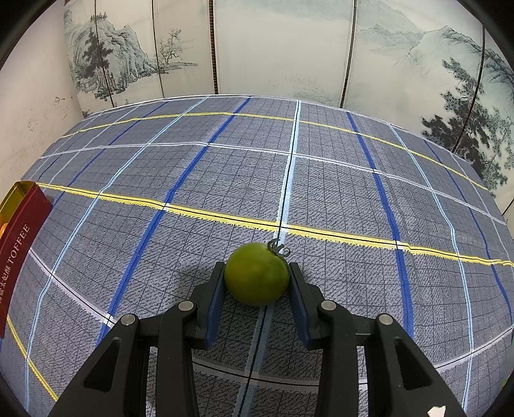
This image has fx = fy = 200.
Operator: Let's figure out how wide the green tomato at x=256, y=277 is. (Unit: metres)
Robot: 0.035
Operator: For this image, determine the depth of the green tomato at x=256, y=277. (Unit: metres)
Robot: 0.096
